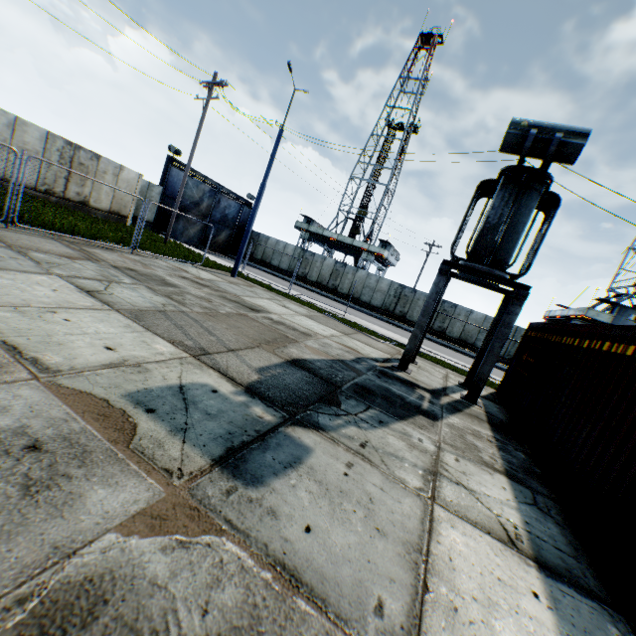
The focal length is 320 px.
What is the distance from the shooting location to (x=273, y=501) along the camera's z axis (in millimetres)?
2824

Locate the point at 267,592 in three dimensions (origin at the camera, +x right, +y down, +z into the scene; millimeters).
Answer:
(-324, 1775, 2055)

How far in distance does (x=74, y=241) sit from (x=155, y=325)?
7.38 metres

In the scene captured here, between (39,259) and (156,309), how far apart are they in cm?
308

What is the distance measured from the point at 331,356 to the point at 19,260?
7.19 meters

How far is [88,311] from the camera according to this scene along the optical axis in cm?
540

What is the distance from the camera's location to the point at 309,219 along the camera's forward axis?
1773 inches

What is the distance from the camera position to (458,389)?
1048 centimetres

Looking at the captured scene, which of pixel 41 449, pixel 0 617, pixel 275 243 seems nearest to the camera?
pixel 0 617

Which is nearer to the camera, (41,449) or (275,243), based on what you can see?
(41,449)

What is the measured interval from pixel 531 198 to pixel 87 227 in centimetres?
1565

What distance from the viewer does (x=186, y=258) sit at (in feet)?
56.2

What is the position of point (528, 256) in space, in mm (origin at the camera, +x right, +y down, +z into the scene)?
(6491, -1887, 9820)

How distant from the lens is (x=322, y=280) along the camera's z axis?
3288 centimetres

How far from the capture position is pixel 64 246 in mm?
9336

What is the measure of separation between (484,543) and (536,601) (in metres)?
0.57

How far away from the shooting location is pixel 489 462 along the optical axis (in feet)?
17.9

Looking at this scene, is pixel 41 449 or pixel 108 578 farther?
pixel 41 449

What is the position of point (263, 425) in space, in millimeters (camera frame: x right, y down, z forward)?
(-674, 1342, 3959)

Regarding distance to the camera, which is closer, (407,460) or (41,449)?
(41,449)

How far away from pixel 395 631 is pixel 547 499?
4172mm

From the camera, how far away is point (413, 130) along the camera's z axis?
1797 inches

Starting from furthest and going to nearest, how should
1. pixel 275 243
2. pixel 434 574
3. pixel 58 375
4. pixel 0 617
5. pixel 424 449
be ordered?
pixel 275 243, pixel 424 449, pixel 58 375, pixel 434 574, pixel 0 617
